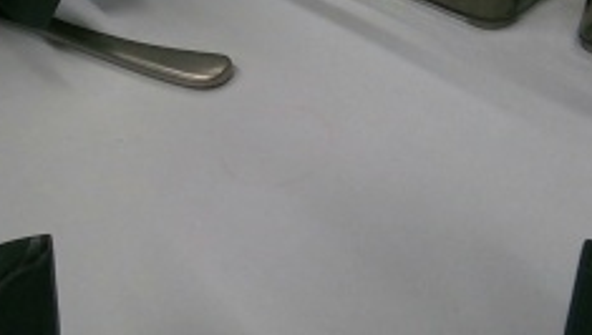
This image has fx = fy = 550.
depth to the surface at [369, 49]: 22.0 centimetres.
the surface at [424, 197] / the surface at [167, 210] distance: 8.0 centimetres.
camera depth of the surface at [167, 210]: 17.5 centimetres.
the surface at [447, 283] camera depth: 14.5 centimetres.
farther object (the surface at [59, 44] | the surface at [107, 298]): The surface at [59, 44].
